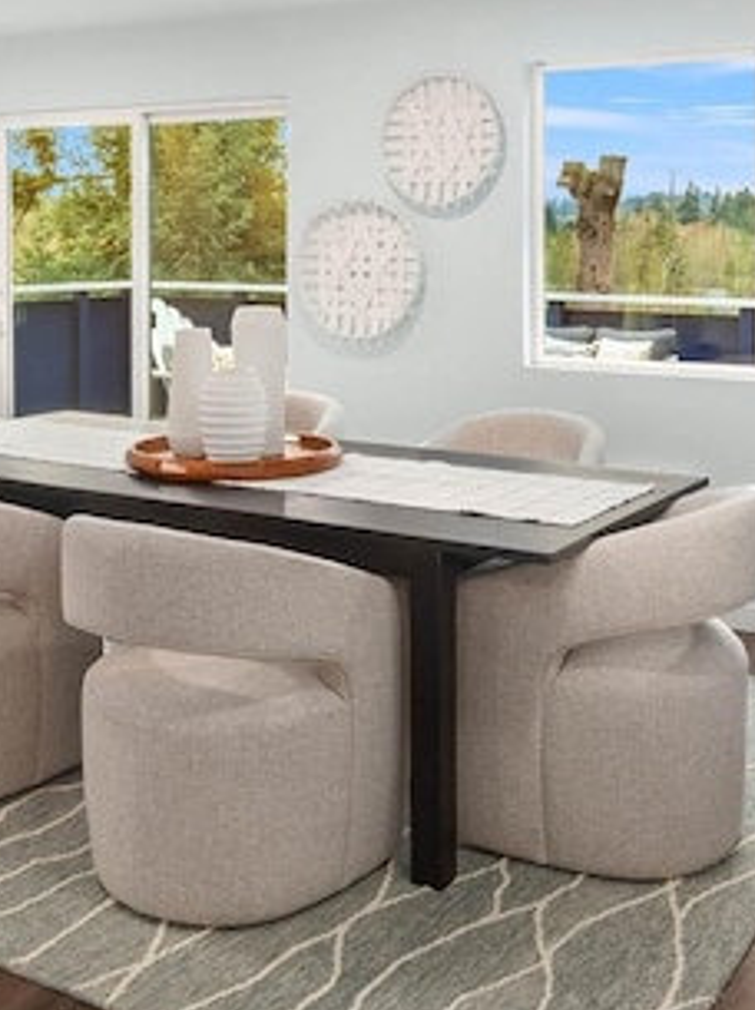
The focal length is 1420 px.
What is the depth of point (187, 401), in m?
3.65
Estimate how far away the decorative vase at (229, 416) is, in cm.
355.5
